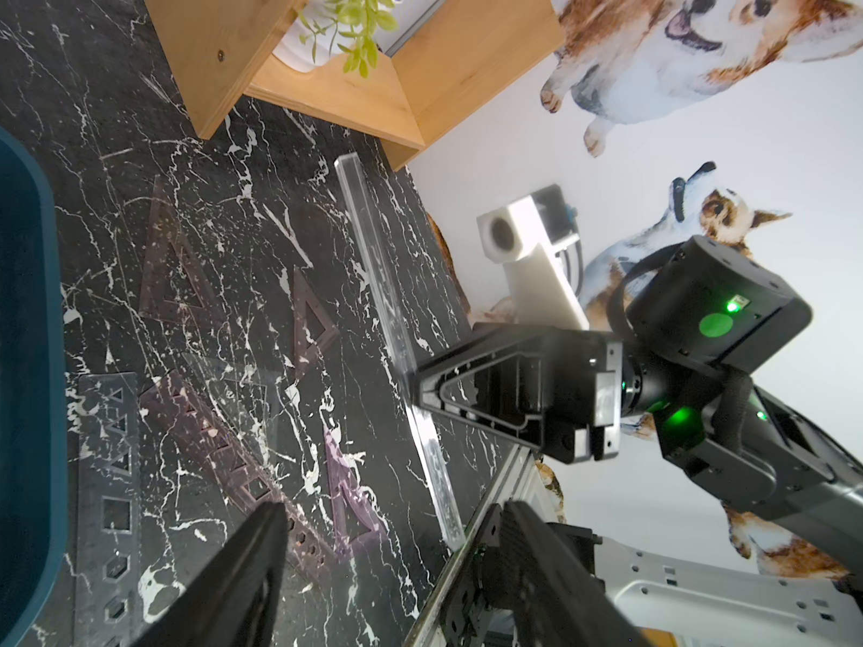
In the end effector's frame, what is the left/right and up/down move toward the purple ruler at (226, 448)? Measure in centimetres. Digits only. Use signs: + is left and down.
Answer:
[13.2, 12.4]
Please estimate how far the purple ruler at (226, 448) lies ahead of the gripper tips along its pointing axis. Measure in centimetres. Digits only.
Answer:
14.5
